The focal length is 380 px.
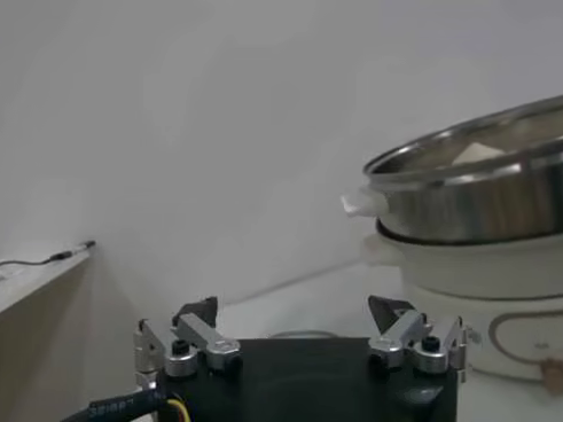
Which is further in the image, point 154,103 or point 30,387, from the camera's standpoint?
point 30,387

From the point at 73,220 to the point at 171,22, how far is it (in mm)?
423

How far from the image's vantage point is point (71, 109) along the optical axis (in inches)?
27.60

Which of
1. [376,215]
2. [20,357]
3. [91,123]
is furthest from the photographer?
[20,357]

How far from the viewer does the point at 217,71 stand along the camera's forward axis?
706 millimetres

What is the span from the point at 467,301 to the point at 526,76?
0.574 meters

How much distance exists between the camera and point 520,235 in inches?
11.72

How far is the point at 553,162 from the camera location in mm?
278

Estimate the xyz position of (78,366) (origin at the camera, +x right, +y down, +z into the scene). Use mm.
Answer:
(-434, 332, 785)

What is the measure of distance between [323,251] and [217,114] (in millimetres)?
343

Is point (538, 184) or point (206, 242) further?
point (206, 242)

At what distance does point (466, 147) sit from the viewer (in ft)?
1.754

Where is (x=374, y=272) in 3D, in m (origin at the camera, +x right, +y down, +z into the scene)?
(0.171, 0.113, 0.702)

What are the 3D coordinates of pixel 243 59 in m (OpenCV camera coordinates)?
(-0.071, -0.282, 0.705)

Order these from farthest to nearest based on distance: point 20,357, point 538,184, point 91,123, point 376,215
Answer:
point 20,357 → point 91,123 → point 376,215 → point 538,184

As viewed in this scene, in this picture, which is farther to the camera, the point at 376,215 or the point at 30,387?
the point at 30,387

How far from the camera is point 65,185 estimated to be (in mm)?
724

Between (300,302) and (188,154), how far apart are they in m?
0.351

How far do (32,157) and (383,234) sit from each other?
674 millimetres

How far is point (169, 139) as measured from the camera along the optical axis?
0.721 metres

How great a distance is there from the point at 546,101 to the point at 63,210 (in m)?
0.816

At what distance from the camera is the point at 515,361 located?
12.87 inches

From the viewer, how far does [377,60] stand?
0.717 metres
